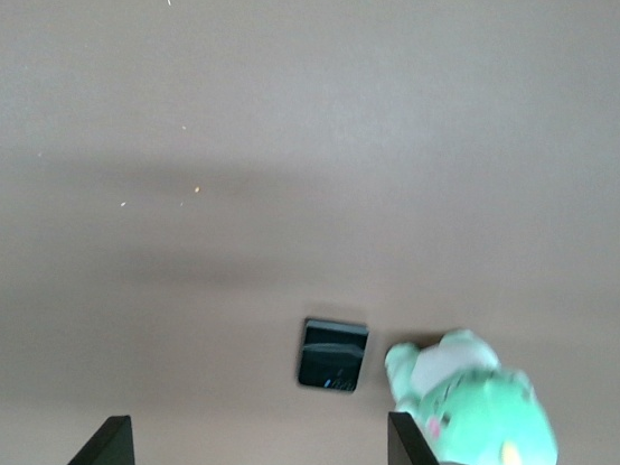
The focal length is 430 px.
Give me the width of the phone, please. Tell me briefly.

About 0.072 m, judging by the image.

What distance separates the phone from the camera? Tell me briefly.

Approximately 0.495 m.

